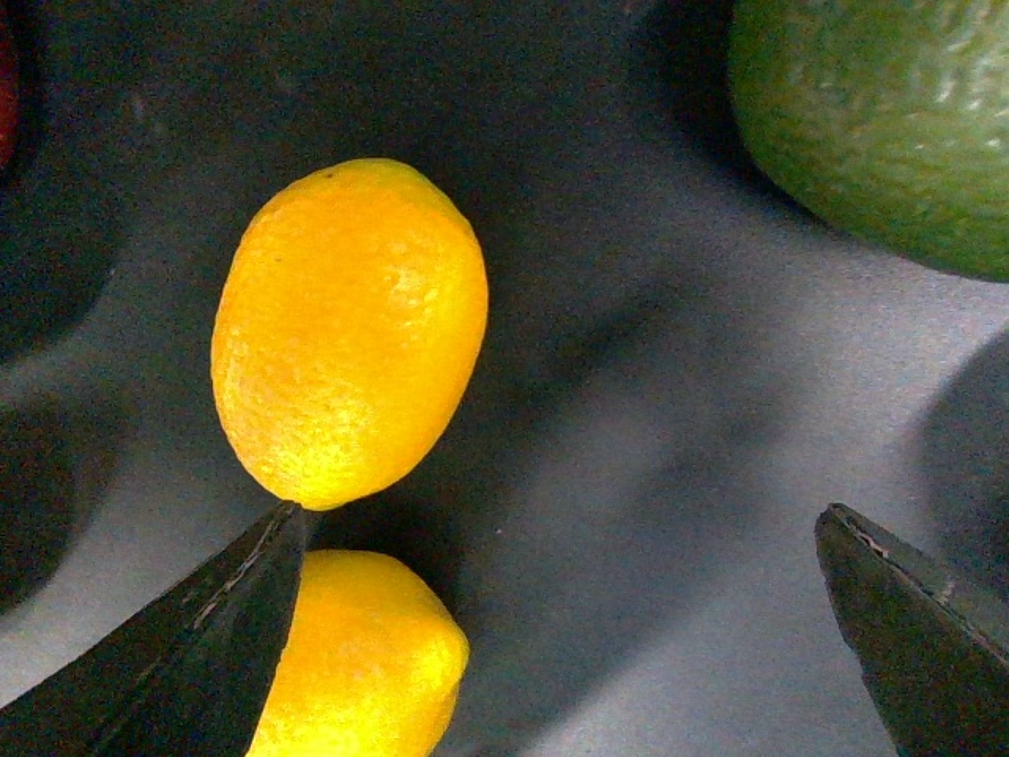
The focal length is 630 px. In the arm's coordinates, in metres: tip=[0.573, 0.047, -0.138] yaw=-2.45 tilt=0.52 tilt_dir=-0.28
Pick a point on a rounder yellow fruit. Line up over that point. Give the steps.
Rounder yellow fruit: pixel (349, 330)
Going straight down, the gripper lands at: (612, 449)
Gap right in the picture ≈ -0.044 m
Gap up in the picture ≈ 0.030 m
Picture right, in the arm's axes = (cos(yaw), sin(yaw)) = (cos(-2.45), sin(-2.45)) = (-0.770, -0.638)
Picture up, in the arm's axes = (-sin(yaw), cos(yaw)) = (0.638, -0.770)
Move = gap right * picture right + gap up * picture up = -0.044 * (-0.770, -0.638) + 0.030 * (0.638, -0.770) = (0.053, 0.005) m
Goal = tip + move = (0.573, 0.047) + (0.053, 0.005) = (0.626, 0.052) m
Distance to move = sqrt(0.053^2 + 0.005^2) = 0.053 m
Lined up before moving (within 0.02 m)? 0.053 >= 0.02, so no
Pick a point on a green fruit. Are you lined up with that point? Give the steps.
Green fruit: pixel (871, 103)
Going straight down, the gripper lands at: (612, 449)
Gap right in the picture ≈ 0.044 m
Gap up in the picture ≈ 0.065 m
Picture right, in the arm's axes = (cos(yaw), sin(yaw)) = (cos(-2.45), sin(-2.45)) = (-0.770, -0.638)
Picture up, in the arm's axes = (-sin(yaw), cos(yaw)) = (0.638, -0.770)
Move = gap right * picture right + gap up * picture up = 0.044 * (-0.770, -0.638) + 0.065 * (0.638, -0.770) = (0.008, -0.078) m
Goal = tip + move = (0.573, 0.047) + (0.008, -0.078) = (0.581, -0.031) m
Distance to move = sqrt(0.008^2 + (-0.078)^2) = 0.078 m
Lined up (within 0.02 m)? 0.078 >= 0.02, so no
